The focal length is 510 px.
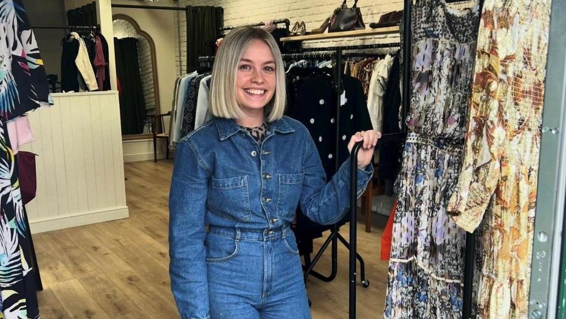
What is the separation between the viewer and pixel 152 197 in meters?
5.53

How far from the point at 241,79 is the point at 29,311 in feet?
3.02

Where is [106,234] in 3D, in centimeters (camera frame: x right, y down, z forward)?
(-147, 63, 426)

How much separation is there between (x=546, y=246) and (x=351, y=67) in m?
3.71

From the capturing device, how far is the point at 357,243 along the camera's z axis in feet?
13.0

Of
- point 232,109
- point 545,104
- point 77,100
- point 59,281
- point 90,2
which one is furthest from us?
point 90,2

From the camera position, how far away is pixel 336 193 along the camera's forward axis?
5.08 ft

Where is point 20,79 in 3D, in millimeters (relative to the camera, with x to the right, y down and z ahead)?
(-834, -255, 1622)

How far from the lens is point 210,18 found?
23.2ft

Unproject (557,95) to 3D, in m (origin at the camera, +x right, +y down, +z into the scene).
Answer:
(0.41, -0.09, 0.75)

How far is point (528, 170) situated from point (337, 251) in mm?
2689

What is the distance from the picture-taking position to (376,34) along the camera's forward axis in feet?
13.5

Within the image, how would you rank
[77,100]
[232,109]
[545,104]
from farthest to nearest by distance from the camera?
[77,100]
[232,109]
[545,104]

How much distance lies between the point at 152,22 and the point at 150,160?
2107 millimetres

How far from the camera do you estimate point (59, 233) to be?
170 inches

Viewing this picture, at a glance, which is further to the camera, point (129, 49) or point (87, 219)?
point (129, 49)

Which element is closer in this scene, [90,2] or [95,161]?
[95,161]

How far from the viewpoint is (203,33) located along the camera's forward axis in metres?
7.11

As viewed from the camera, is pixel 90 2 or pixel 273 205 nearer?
pixel 273 205

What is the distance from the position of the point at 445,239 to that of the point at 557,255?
32.4 inches

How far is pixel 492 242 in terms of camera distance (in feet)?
3.61

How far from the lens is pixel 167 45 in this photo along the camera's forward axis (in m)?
7.98

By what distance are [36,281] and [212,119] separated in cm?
219
